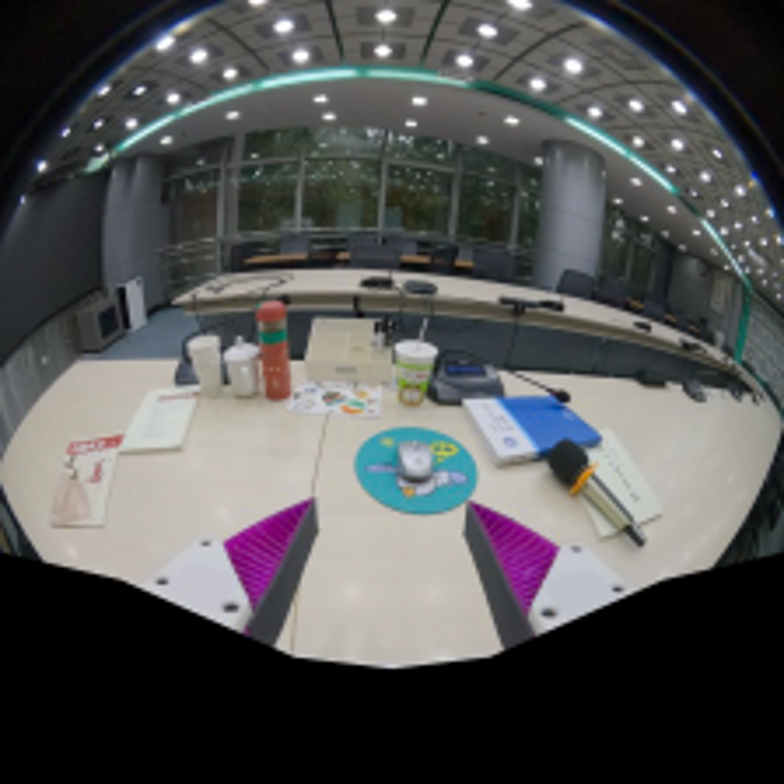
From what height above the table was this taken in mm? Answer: 388 mm
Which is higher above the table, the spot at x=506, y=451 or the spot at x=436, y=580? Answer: The spot at x=506, y=451
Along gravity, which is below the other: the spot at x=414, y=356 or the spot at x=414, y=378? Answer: The spot at x=414, y=378
